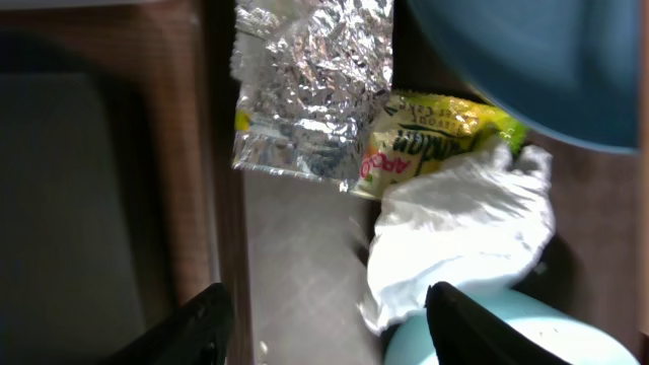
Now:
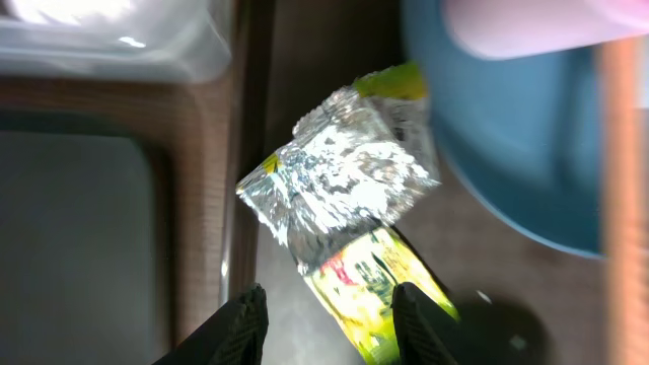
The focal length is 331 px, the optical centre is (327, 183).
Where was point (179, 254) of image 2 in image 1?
[165, 196]
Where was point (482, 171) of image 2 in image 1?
[487, 71]
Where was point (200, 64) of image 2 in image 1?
out of view
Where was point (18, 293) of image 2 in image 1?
[15, 244]
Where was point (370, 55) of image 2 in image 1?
out of view
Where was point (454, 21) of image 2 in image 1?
out of view
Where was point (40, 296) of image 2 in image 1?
[36, 247]
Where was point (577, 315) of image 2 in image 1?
[611, 238]
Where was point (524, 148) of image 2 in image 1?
[542, 45]
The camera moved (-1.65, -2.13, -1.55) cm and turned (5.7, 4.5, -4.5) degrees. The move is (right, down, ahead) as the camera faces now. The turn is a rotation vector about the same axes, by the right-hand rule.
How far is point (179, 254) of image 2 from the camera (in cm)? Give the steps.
In image 1: (165, 196)
Lens distortion: small
Corrected for the turn = (165, 196) rotated by (-5.7, -4.5, 4.5) degrees = (128, 216)
Disparity in x = 128 - 179 = -51 px
Pixels from centre = 128 - 327 = -199 px
Depth = (focal length × move right - pixels from centre × move ahead) / disparity = (331 × (-1.65) - (-199) × (-1.55)) / (-51) = (-546.15 - 308.45) / (-51) = -854.6 / (-51) = 16.8 cm
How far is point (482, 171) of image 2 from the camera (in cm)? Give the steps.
In image 1: (487, 71)
Lens distortion: small
Corrected for the turn = (487, 71) rotated by (-5.7, -4.5, 4.5) degrees = (459, 121)
Disparity in y = 121 - 171 = -50 px
Pixels from centre = 121 - 183 = -62 px
Depth = (focal length × move down - pixels from centre × move ahead) / disparity = (331 × (-2.13) - (-62) × (-1.55)) / (-50) = (-705.03 - 96.1) / (-50) = -801.13 / (-50) = 16.0 cm
